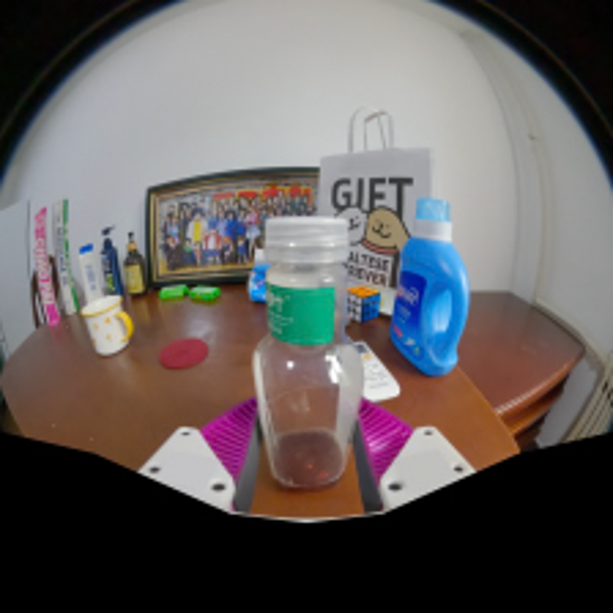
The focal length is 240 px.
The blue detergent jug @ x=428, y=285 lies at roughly 28.1 cm from the camera.
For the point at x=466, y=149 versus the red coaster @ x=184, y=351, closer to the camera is the red coaster @ x=184, y=351.
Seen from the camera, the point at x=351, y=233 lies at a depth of 50.3 cm.
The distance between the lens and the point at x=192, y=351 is 35.4 cm.
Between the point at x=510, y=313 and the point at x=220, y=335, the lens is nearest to the point at x=220, y=335.
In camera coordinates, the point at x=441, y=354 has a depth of 28.1 cm.
